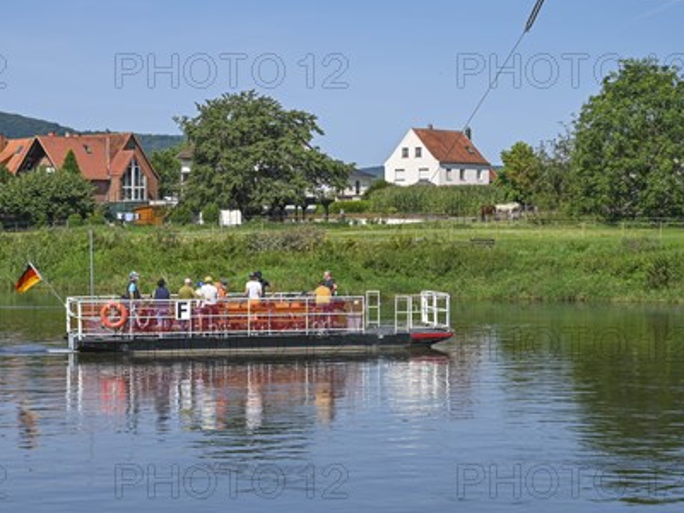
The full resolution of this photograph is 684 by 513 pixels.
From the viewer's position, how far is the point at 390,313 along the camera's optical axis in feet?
196

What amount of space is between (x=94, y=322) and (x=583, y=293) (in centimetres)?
3282

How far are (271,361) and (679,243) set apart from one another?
1565 inches

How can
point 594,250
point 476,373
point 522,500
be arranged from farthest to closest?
1. point 594,250
2. point 476,373
3. point 522,500

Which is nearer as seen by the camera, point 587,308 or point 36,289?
point 587,308

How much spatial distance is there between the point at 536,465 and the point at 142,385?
548 inches

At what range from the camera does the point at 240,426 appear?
98.3ft

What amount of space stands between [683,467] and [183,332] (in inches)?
774

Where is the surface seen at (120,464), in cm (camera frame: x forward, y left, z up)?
(2576, 407, -383)

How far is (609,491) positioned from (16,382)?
18706 mm

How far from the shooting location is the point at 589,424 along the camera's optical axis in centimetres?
3040

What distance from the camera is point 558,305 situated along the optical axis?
67.2 meters

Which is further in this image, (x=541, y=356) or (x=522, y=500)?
(x=541, y=356)

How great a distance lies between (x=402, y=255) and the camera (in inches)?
2986

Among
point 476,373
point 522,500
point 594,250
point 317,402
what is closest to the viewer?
point 522,500

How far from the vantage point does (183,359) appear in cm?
4181

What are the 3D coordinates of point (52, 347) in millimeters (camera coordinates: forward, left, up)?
(44774, 9289, -2935)

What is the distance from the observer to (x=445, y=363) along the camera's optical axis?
4183 centimetres

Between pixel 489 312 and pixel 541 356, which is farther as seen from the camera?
pixel 489 312

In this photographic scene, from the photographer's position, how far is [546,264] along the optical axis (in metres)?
73.6

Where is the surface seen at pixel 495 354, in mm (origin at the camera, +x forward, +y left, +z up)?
(44687, -4828, -3105)

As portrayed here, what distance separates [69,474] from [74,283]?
51.9m

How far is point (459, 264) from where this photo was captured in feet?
245
